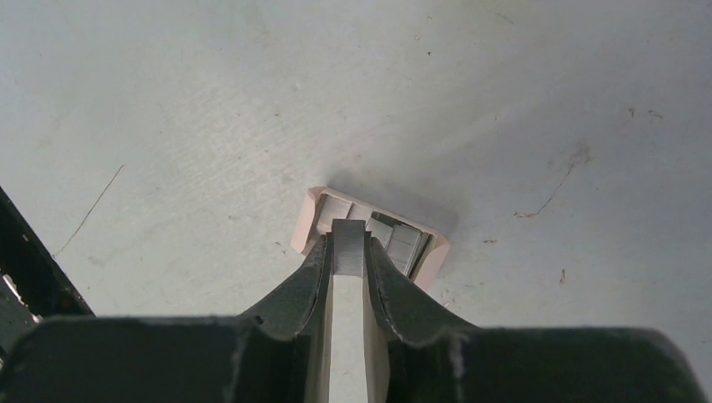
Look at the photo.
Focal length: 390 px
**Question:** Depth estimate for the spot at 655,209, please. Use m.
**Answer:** I'd say 0.164m.

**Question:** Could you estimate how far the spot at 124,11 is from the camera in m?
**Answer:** I'd say 0.168m.

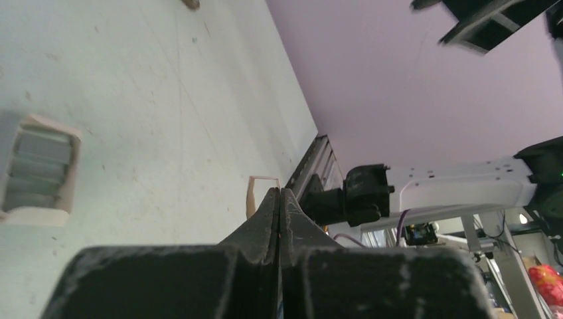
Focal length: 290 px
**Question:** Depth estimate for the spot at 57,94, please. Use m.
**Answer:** I'd say 0.196m.

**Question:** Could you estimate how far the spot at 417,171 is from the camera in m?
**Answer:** I'd say 0.450m.

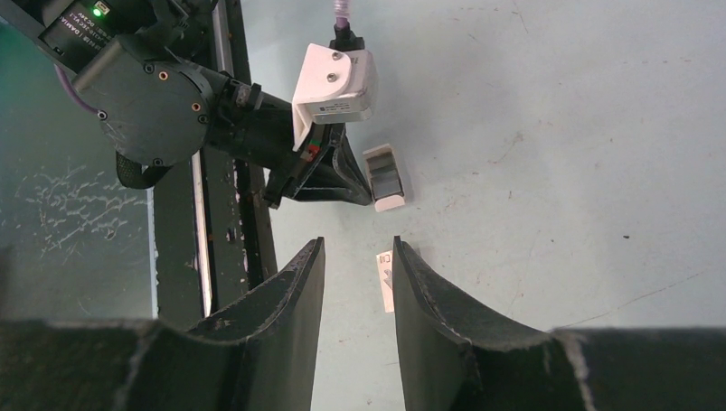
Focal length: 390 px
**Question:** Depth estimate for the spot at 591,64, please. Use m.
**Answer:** I'd say 0.362m.

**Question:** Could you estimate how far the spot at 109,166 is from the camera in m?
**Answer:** I'd say 0.519m.

